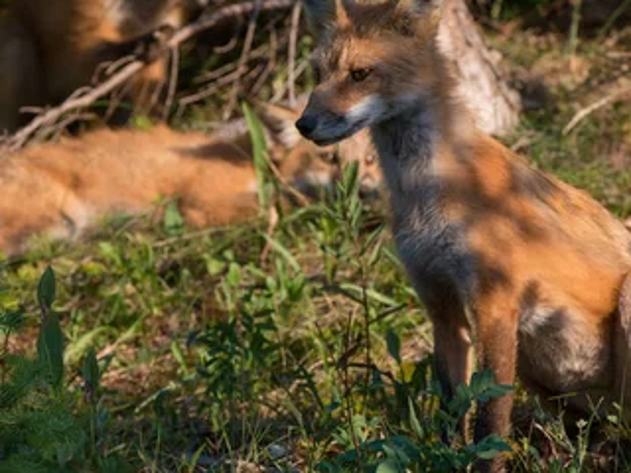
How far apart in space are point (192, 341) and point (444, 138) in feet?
4.61

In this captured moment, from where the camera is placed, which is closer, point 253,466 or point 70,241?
point 253,466

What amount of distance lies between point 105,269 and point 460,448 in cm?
546

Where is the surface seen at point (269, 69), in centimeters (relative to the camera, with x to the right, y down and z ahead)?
(-27, -96, 1595)

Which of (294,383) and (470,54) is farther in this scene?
(470,54)

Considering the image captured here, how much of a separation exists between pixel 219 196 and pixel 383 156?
234 inches

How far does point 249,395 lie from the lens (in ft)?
33.5

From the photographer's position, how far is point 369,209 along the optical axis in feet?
46.0

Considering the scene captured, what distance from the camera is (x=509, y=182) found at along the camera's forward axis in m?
9.50

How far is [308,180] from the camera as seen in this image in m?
15.6

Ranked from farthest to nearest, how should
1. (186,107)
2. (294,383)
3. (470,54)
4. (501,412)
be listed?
(186,107)
(470,54)
(294,383)
(501,412)

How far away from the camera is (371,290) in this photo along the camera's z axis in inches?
471

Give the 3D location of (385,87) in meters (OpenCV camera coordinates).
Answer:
(0.24, -0.52, 9.70)

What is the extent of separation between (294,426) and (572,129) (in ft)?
17.2

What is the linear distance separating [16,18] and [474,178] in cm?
983

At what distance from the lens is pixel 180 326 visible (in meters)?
12.5

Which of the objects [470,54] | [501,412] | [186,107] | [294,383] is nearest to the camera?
[501,412]

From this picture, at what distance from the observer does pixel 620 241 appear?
1001cm

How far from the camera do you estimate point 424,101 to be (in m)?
9.70

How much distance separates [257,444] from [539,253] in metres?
1.40

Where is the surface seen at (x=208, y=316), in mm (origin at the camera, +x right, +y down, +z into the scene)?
(-490, 364, 12673)

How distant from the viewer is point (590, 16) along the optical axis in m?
17.5

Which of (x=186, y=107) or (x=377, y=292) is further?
(x=186, y=107)
